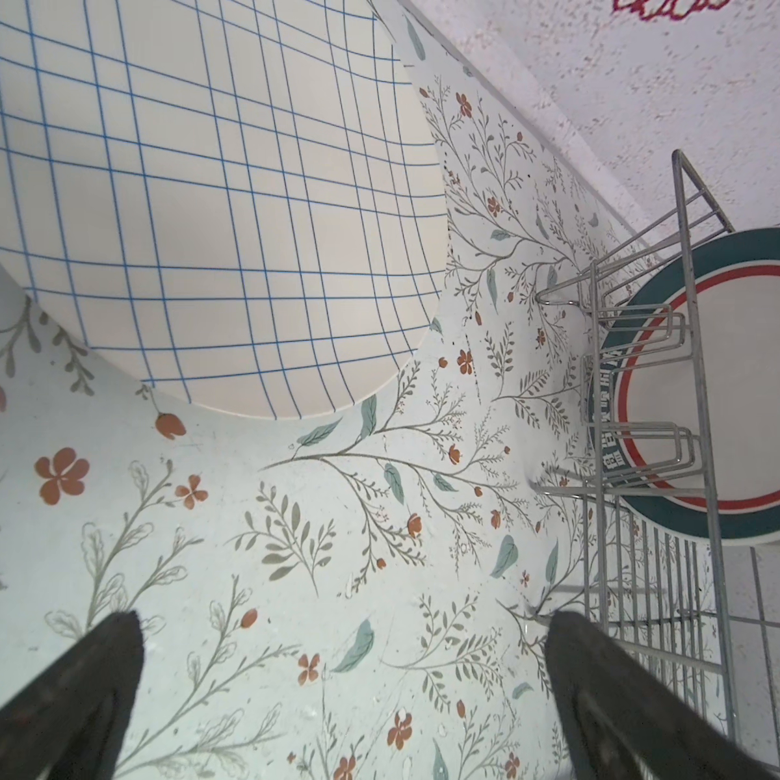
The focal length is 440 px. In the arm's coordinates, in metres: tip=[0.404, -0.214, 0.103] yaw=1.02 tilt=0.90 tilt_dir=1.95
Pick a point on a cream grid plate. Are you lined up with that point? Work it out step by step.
Cream grid plate: pixel (175, 203)
Going straight down, the gripper lands at: (202, 568)
Gap right in the image ~ -0.022 m
Gap up in the image ~ 0.138 m
Image right, in the arm's axes = (cos(yaw), sin(yaw)) = (cos(1.02), sin(1.02)) = (0.523, 0.852)
Image up, in the arm's axes = (-sin(yaw), cos(yaw)) = (-0.852, 0.523)
Move = gap right * image right + gap up * image up = -0.022 * (0.523, 0.852) + 0.138 * (-0.852, 0.523) = (-0.129, 0.053) m
Target = tip + move = (0.404, -0.214) + (-0.129, 0.053) = (0.275, -0.161) m
Distance to move = sqrt((-0.129)**2 + 0.053**2) = 0.139 m
Lined up (within 0.02 m)? 0.139 >= 0.02, so no
